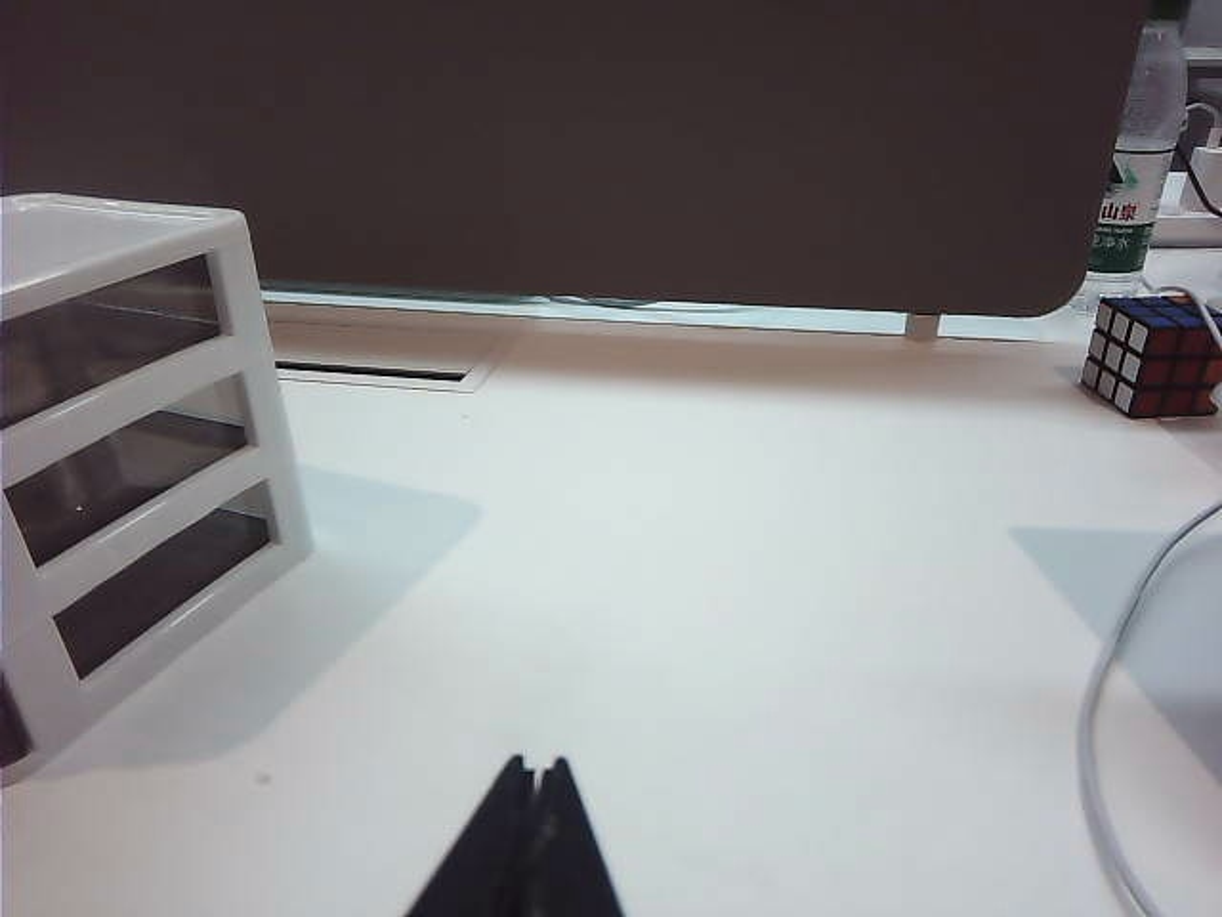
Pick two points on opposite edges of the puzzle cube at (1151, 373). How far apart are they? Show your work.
True span ~ 7.6 cm
Edge pixels: (1151, 295), (1151, 417)
Span in the image = 417 - 295 = 122 px
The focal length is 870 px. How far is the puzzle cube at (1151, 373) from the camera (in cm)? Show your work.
Depth = focal length * true span / span in the image = 870 * 7.6 / 122 = 54.2 cm
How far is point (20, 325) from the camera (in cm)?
28.0
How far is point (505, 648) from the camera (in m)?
0.356
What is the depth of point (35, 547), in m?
0.294
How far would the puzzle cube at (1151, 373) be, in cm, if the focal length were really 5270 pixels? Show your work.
Depth = focal length * true span / span in the image = 5270 * 7.6 / 122 = 328.3 cm
